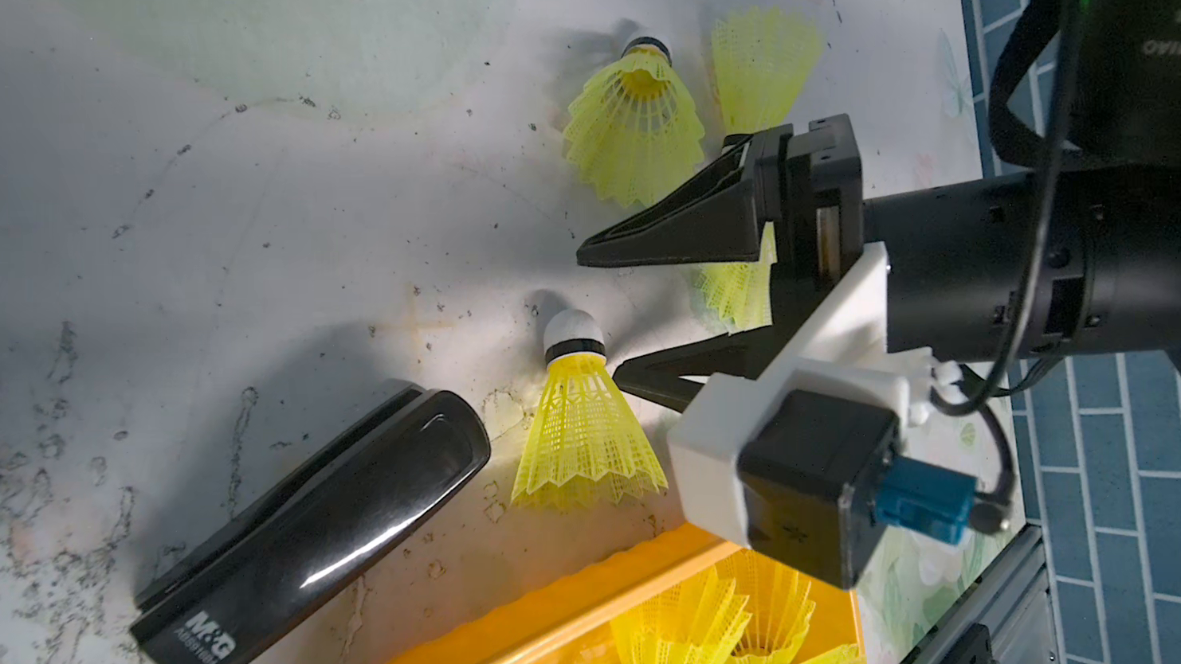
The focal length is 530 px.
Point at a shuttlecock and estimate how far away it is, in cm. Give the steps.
Position in the image: (633, 132)
Edges: (579, 171), (686, 89)
Size in pixels = √((686 − 579)² + (171 − 89)²) = 135 px
True size ≈ 6.4 cm
Depth = focal length × true size ÷ size in pixels = 530 × 6.4 ÷ 135 = 25.1 cm
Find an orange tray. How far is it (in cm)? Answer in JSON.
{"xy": [548, 630], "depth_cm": 16.5}
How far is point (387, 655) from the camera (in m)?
0.20
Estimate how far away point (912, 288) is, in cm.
15.9
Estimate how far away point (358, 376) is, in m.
0.19
